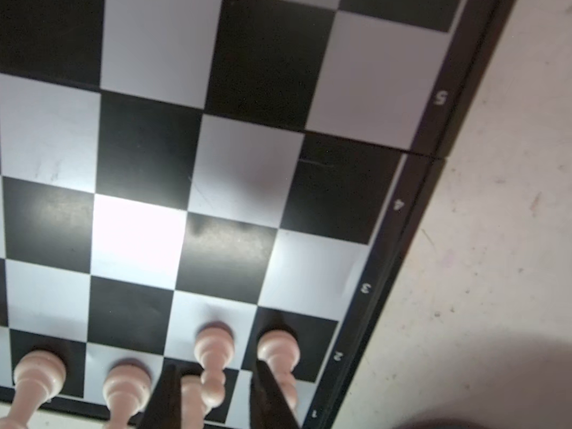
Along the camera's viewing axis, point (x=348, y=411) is 20 centimetres out.
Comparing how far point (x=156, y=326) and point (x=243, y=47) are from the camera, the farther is point (x=156, y=326).
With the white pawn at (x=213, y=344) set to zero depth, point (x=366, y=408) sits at 6 centimetres.
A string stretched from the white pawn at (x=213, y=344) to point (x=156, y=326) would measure 2 centimetres.
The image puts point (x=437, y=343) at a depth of 18 centimetres.
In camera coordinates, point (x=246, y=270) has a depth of 13 centimetres.
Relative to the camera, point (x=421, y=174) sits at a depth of 13 centimetres.
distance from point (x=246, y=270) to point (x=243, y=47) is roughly 7 centimetres
